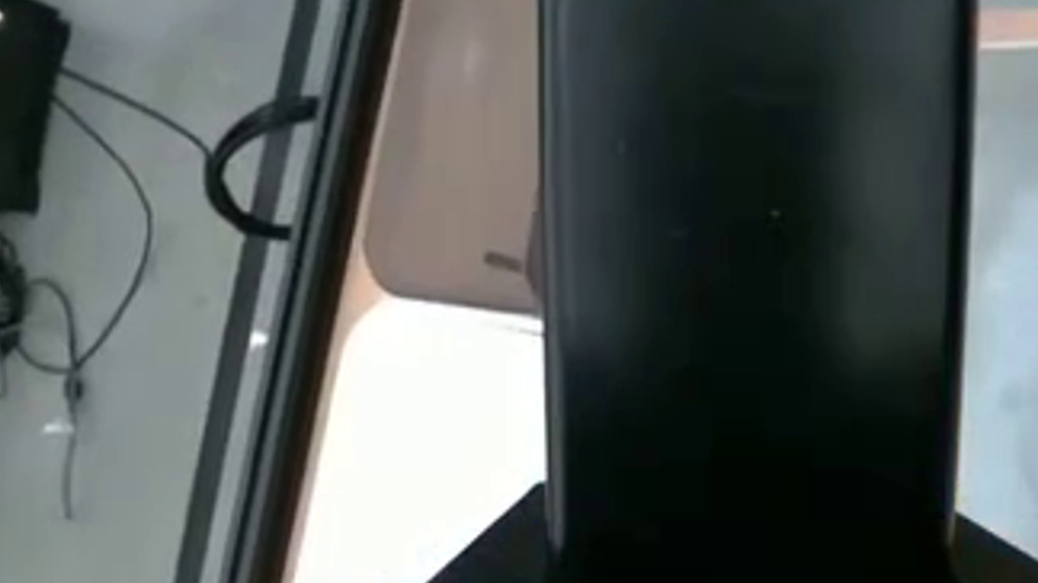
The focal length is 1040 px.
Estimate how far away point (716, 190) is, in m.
0.074
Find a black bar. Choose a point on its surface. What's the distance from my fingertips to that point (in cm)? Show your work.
Where the fingertips would meet: pixel (713, 519), depth ≈ 11.0 cm
Black bar: pixel (754, 232), depth ≈ 7.5 cm
Forward = object depth - fingertip depth = 7.5 - 11.0 = -3.5 cm
Right of the fingertips ≈ 0.0 cm
Down from the fingertips ≈ -2.7 cm
Total distance = sqrt(forward^2 + right^2 + down^2) = sqrt((-3.5)^2 + 0.0^2 + (-2.7)^2) = 4.4 cm
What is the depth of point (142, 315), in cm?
178.9
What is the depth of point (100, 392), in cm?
181.4
